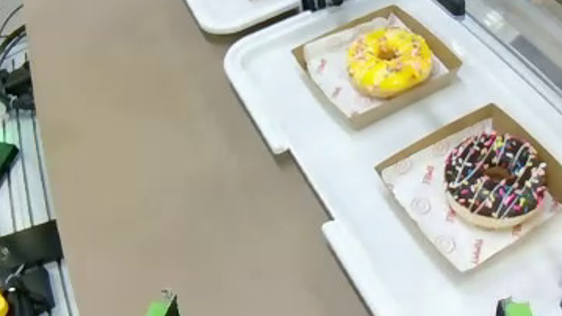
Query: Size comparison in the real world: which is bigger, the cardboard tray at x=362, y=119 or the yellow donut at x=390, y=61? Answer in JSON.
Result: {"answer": "cardboard tray"}
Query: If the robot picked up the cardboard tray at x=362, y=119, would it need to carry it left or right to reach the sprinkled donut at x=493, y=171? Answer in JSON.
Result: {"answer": "right"}
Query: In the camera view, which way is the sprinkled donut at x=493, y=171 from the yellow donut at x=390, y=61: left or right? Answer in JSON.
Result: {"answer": "right"}
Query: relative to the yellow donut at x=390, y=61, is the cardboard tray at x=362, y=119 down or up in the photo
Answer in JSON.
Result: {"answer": "down"}
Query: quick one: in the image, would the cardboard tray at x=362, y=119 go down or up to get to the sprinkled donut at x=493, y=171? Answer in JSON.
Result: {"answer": "down"}
